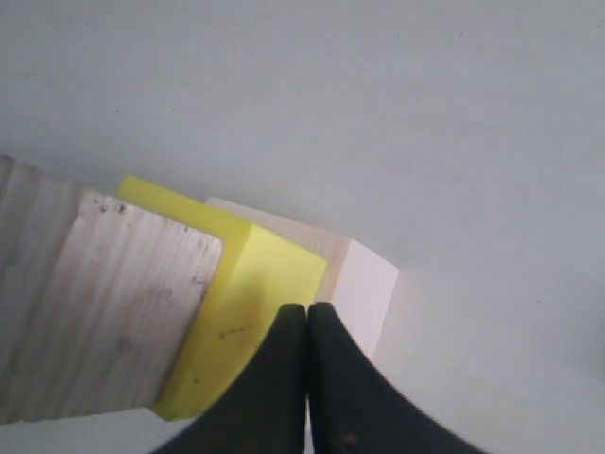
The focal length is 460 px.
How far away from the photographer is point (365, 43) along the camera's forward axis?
0.997 feet

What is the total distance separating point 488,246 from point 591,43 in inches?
4.69

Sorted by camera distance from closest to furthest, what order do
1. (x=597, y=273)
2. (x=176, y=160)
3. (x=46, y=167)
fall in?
(x=597, y=273)
(x=176, y=160)
(x=46, y=167)

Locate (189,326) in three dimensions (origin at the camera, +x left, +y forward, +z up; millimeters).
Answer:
(32, 134, -33)

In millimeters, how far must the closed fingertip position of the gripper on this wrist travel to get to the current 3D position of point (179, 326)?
37

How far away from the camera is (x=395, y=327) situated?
0.806ft

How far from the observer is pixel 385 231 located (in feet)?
0.859

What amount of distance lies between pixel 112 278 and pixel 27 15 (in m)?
0.508

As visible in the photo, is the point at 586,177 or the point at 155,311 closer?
the point at 155,311

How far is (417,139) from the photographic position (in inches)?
10.58

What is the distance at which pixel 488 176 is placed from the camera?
246 millimetres

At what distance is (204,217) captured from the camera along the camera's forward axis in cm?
14.7

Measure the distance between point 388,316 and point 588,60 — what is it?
0.168 meters

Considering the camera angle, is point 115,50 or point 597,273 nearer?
point 597,273

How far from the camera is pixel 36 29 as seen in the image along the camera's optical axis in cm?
48.0

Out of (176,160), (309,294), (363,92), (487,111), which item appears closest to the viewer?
(309,294)

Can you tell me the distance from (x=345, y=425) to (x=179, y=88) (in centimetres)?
34.0

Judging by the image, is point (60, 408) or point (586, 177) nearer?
point (60, 408)

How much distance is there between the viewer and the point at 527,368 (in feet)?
0.707

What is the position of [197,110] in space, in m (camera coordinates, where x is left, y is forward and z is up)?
(0.078, 0.351, 0.076)

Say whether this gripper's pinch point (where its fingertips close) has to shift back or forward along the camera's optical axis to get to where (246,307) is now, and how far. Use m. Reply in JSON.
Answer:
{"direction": "forward", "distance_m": 0.027}

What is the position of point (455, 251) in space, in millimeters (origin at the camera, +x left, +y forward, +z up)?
(-80, 243, -20)

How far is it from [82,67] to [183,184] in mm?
183

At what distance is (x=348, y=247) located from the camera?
191 millimetres

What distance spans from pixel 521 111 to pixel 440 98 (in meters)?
0.044

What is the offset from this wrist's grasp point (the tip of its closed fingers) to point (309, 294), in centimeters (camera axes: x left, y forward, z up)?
(-0.2, 6.3, 0.1)

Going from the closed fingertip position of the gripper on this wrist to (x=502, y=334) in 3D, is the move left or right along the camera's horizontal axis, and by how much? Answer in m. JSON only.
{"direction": "right", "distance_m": 0.094}
